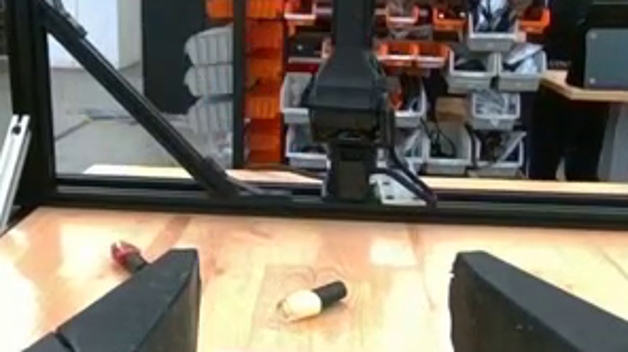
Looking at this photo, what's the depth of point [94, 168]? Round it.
about 0.91 m
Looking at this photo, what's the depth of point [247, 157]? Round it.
about 2.87 m
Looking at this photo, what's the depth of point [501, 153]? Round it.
about 2.33 m
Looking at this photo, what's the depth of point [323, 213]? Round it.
about 0.77 m
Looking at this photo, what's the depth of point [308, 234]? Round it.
about 0.73 m
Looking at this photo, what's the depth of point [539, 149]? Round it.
about 2.46 m
